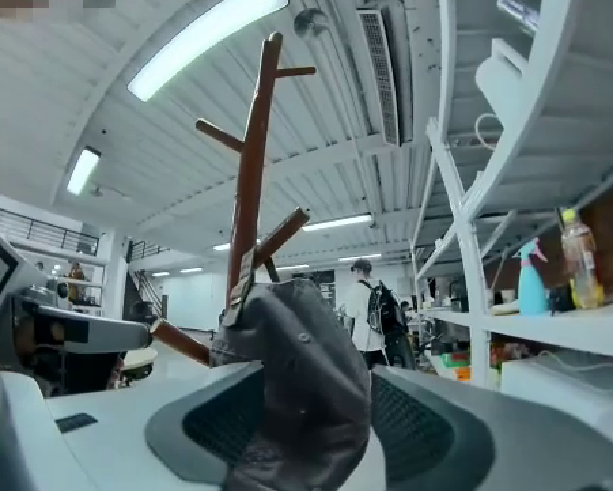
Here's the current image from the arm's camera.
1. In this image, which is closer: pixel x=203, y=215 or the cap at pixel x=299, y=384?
The cap at pixel x=299, y=384 is nearer.
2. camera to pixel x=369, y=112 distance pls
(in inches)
73.0 in from the camera.
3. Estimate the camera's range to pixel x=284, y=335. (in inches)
Roughly 5.5 in.
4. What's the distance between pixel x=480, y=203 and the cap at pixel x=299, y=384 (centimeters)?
Approximately 78.4 cm.
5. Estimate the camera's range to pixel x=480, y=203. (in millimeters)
It's 572 mm away.
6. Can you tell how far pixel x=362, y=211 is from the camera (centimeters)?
I'd estimate 381.8 cm.
